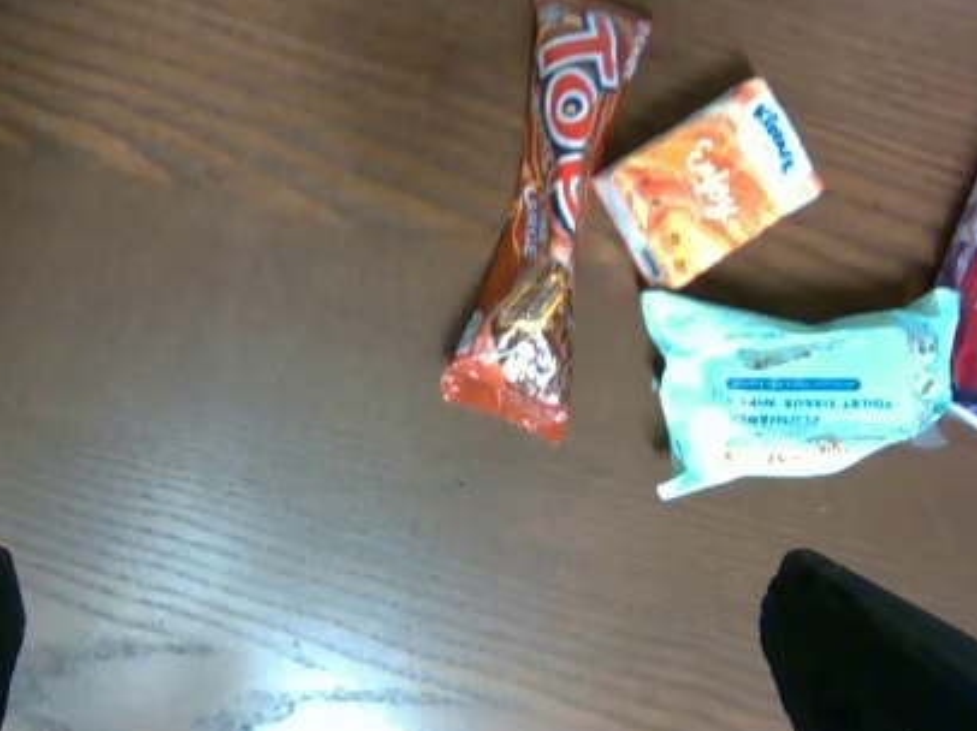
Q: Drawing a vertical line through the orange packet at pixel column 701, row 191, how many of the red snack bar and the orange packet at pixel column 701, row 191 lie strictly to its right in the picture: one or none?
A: none
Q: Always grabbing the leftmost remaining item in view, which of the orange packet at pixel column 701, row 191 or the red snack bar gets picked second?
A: the orange packet
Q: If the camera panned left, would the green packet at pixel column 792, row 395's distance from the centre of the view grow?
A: yes
